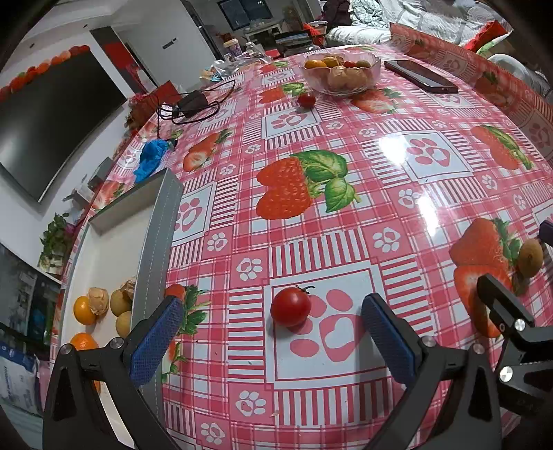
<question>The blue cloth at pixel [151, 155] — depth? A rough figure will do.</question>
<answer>around 335 mm</answer>
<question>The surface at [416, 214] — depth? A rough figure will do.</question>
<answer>around 124 mm</answer>
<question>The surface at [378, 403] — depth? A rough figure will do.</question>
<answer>around 76 mm</answer>
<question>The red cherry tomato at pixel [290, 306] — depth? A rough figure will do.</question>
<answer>around 108 mm</answer>
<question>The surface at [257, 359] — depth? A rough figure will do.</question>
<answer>around 115 mm</answer>
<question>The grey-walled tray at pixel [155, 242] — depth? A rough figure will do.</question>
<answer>around 174 mm</answer>
